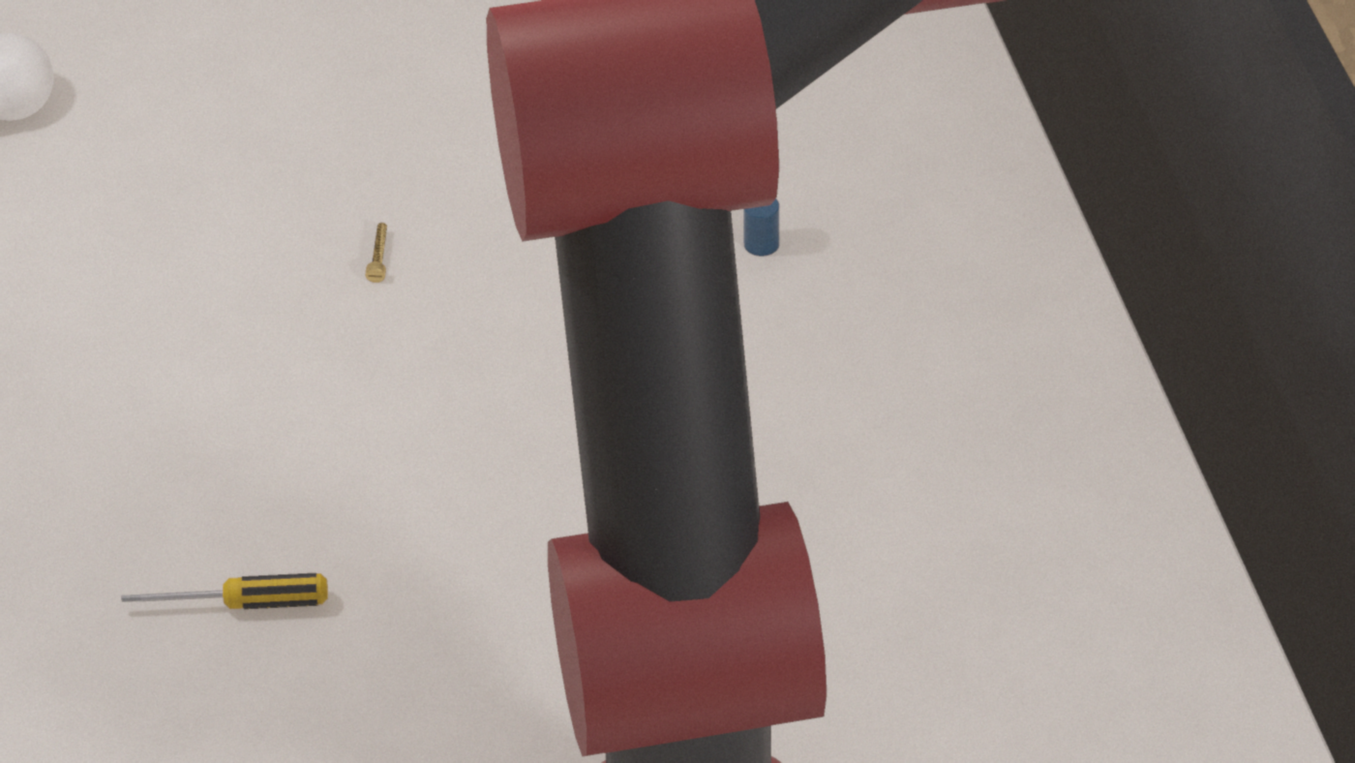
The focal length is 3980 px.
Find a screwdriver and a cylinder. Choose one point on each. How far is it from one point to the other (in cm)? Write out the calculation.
Screwdriver: at (255, 592), depth ≈ 204.0 cm
Cylinder: at (762, 229), depth ≈ 221.7 cm
Gap in the image plane ≈ 32.6 cm
Depth gap = 221.7 − 204.0 = 17.7 cm
Total distance = √(gap in the image plane² + depth gap²) = √(32.6² + 17.7²) = 37.1 cm
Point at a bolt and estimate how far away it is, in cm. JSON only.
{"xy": [376, 264], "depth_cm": 221.6}
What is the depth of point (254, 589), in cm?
204.0
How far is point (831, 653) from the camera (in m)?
2.024
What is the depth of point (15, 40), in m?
2.299
